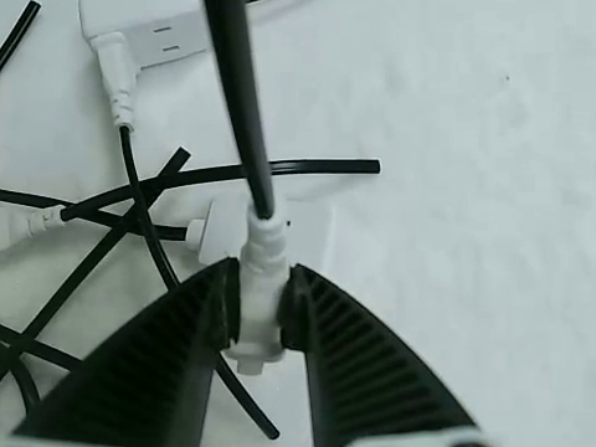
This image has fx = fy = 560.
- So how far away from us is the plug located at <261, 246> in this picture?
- 4.9 inches
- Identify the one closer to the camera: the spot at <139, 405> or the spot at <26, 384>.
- The spot at <139, 405>
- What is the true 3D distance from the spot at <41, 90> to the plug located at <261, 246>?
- 7.0 inches
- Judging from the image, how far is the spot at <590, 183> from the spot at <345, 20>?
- 4.4 inches
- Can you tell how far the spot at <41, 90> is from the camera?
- 9.8 inches
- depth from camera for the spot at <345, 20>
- 9.2 inches
